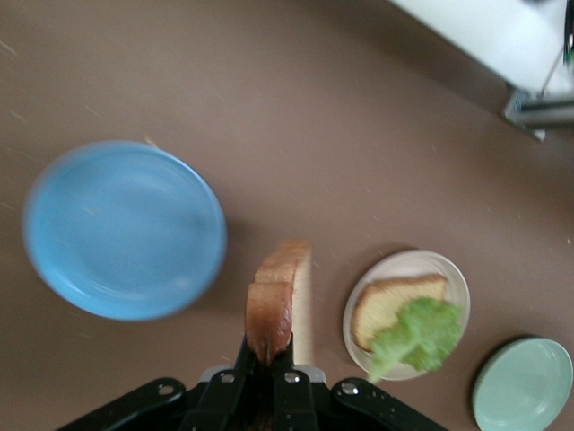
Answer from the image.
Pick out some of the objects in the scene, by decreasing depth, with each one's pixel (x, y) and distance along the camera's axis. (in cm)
- light green plate: [525, 386], 61.4 cm
- white plate: [409, 263], 50.3 cm
- green lettuce leaf: [426, 330], 49.2 cm
- blue plate: [119, 230], 39.5 cm

